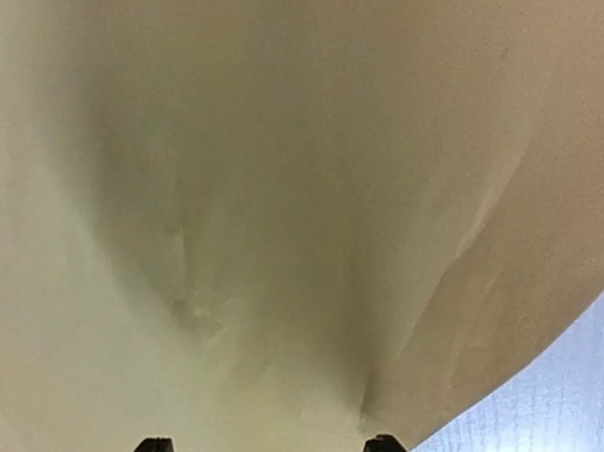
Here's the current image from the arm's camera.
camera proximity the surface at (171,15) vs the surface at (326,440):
surface at (171,15)
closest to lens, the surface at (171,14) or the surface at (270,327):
surface at (171,14)
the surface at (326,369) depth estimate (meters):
0.13
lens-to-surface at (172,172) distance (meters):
0.11
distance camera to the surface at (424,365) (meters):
0.12
